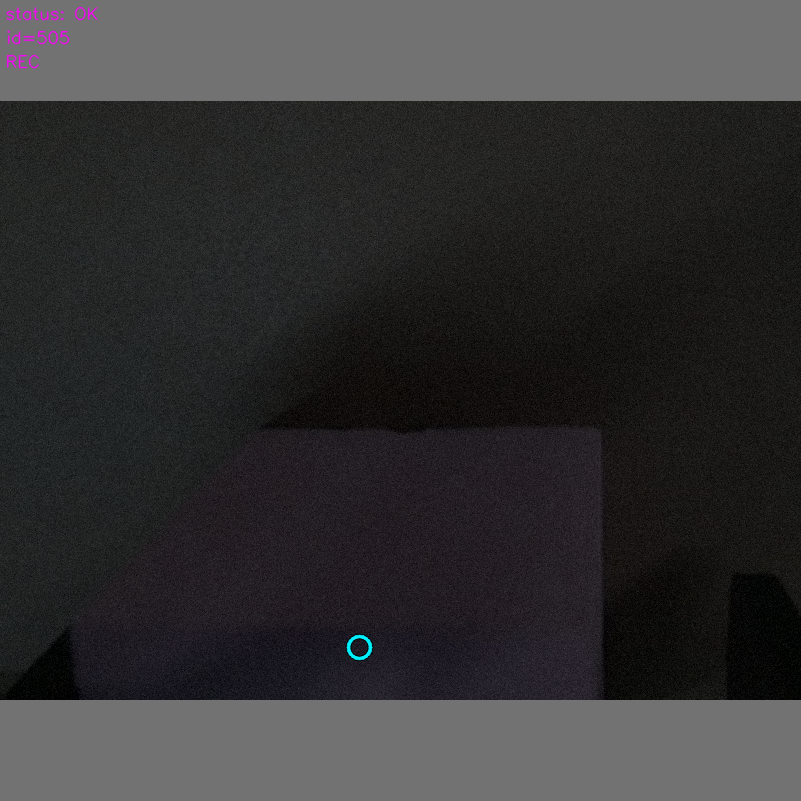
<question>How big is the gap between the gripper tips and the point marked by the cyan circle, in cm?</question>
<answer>Looks like 6.2 centimetres.</answer>
